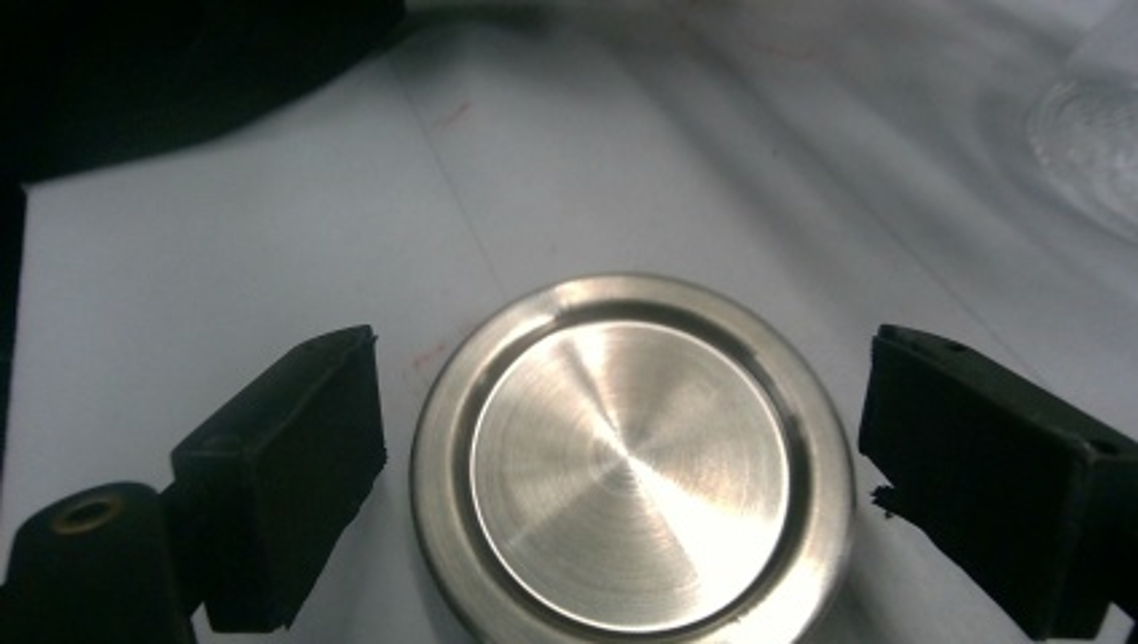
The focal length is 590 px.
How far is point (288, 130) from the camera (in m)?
0.165
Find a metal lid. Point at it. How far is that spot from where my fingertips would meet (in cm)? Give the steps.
Where the fingertips would meet: at (614, 355), depth ≈ 11.2 cm
Metal lid: at (634, 489), depth ≈ 9.3 cm
Forward = object depth − fingertip depth = 9.3 − 11.2 = -1.9 cm
Right of the fingertips ≈ 0.2 cm
Down from the fingertips ≈ 2.0 cm
Distance = √(forward² + right² + down²) = √((-1.9)² + 0.2² + 2.0²) = 2.8 cm
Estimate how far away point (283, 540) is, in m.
0.062
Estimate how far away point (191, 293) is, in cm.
13.7
